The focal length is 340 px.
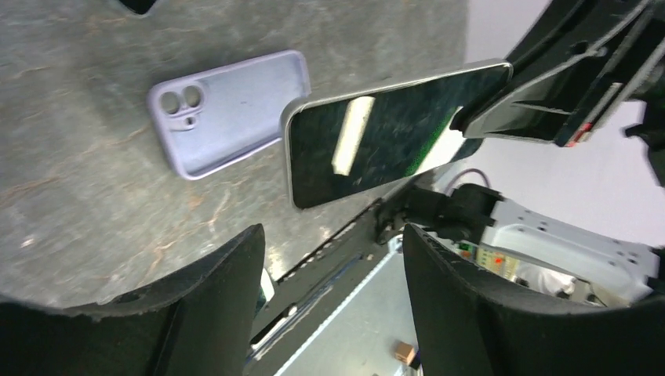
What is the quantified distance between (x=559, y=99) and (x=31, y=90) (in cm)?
32.1

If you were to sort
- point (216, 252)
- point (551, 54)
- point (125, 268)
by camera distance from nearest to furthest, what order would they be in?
point (216, 252) < point (551, 54) < point (125, 268)

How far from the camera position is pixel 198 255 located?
0.971ft

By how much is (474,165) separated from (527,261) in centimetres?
38.0

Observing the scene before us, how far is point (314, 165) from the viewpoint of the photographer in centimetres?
17.7

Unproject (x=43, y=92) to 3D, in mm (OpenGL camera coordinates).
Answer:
(-167, 55, -191)

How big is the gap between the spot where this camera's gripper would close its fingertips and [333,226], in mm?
301

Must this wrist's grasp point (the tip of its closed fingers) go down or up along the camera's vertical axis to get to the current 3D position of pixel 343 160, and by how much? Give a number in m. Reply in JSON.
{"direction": "up", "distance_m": 0.034}

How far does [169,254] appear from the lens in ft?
0.897

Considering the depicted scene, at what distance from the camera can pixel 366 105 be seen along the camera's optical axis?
166mm

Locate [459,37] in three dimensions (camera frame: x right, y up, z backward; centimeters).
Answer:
(23.1, 28.9, -64.3)

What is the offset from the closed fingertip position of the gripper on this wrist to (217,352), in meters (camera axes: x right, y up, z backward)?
(-0.030, -0.024, 0.061)

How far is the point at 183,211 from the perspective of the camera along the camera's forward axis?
0.902 feet

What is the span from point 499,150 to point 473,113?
0.637 metres

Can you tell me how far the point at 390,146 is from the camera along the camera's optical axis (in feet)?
0.635

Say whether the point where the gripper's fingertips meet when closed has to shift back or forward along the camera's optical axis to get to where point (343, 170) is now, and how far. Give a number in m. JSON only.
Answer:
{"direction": "forward", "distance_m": 0.040}

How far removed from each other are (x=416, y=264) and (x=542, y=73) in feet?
0.517

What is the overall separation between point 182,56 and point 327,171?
0.502 feet

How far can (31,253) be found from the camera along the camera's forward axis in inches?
7.98

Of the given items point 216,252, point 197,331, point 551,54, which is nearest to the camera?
point 197,331

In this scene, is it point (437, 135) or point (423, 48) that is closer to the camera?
point (437, 135)

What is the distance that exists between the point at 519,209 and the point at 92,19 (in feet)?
1.715

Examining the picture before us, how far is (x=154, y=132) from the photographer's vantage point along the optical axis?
244mm

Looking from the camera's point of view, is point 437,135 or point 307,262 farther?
point 307,262

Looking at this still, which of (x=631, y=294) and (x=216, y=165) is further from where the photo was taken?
(x=631, y=294)

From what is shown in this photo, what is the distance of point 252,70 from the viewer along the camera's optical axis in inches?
11.58

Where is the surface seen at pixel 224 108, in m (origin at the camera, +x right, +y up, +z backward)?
(-0.094, 0.067, -0.280)
